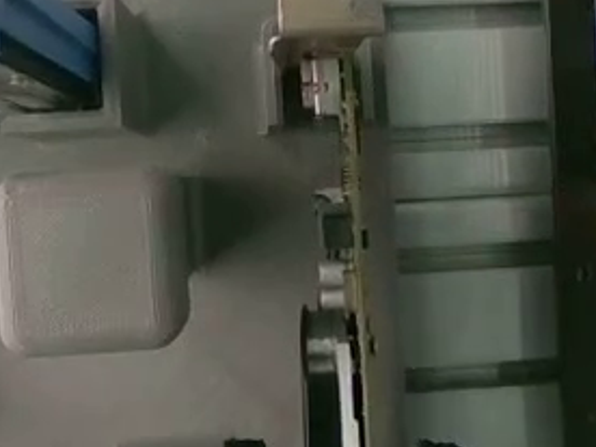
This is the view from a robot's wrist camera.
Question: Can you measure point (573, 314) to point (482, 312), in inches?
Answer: 1.2 in

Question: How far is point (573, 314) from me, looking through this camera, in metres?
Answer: 0.268 m

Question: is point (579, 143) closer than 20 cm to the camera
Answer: nope

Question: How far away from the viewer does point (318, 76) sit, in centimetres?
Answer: 19.3 cm

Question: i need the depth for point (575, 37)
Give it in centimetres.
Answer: 26.1 cm

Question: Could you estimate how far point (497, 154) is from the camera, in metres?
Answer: 0.280 m

